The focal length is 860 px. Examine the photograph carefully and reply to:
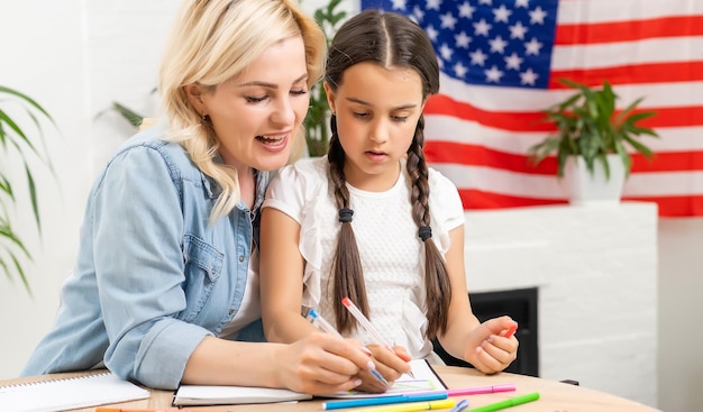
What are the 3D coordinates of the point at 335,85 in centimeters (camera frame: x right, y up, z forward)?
(-3, 21, 148)

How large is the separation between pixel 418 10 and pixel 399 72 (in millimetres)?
1765

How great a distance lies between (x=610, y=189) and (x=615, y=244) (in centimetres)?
21

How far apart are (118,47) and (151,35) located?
12 cm

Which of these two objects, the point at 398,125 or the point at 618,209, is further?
the point at 618,209

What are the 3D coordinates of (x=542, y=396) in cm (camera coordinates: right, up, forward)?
(24, -24, 109)

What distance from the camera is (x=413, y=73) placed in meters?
1.44

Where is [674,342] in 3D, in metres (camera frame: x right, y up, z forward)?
(1.34, -0.57, 3.58)

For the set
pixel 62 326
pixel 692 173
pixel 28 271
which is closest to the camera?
pixel 62 326

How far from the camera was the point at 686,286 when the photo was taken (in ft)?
11.5

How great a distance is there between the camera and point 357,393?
110cm

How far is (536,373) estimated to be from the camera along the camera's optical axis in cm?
309

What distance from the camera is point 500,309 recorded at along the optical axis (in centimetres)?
307

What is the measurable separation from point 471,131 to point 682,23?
912mm

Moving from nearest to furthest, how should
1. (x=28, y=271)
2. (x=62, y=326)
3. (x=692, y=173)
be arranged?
(x=62, y=326) < (x=28, y=271) < (x=692, y=173)

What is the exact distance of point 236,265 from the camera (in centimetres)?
130

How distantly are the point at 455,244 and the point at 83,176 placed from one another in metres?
1.70

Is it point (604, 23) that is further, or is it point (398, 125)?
point (604, 23)

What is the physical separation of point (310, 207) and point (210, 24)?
0.37 metres

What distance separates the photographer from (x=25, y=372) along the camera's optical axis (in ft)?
4.47

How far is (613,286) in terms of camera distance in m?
3.22

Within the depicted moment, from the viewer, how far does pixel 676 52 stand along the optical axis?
3.28 meters
